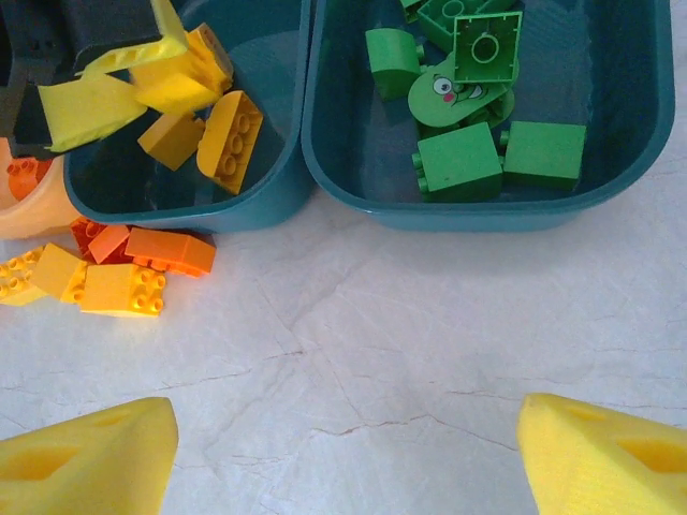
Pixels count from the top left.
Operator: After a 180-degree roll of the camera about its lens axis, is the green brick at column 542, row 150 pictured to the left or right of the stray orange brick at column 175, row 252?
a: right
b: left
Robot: b: left
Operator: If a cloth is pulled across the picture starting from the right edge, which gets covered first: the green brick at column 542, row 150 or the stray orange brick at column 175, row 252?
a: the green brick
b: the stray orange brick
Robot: a: the green brick
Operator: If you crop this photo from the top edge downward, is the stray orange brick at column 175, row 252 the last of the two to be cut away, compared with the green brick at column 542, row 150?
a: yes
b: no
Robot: a: yes
